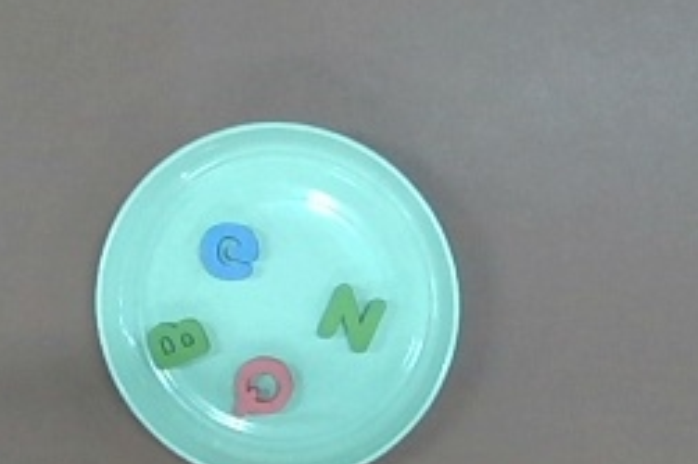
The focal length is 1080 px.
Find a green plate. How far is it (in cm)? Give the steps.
Location: (321, 181)
Endpoints: (95, 305), (460, 305)
Apparent size = 460 - 95 = 365 px
True size ≈ 19.9 cm
Depth = focal length · true size / apparent size = 1080 · 19.9 / 365 = 58.9 cm
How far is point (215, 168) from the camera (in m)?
0.590
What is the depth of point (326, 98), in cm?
59.1
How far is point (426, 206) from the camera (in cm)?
57.6
